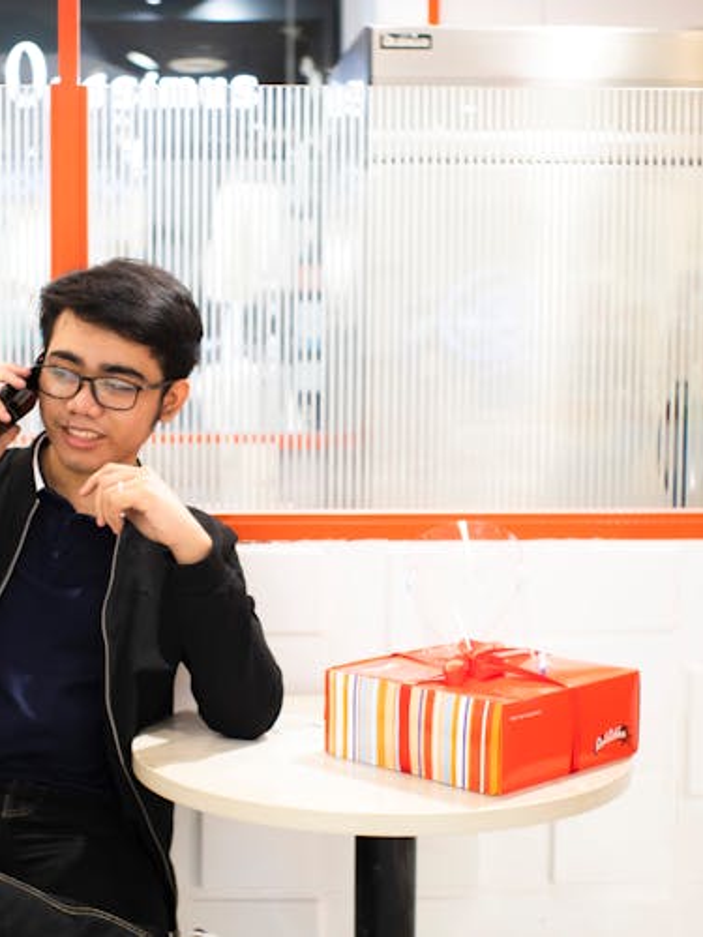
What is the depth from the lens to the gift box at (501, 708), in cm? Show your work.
Opposite edges: (323, 718), (640, 718)
True size across the view ≈ 38.1 cm
Size in the image = 640 - 323 = 317 px
Focal length ≈ 1280 px
Depth = focal length * true size / size in the image = 1280 * 38.1 / 317 = 153.8 cm
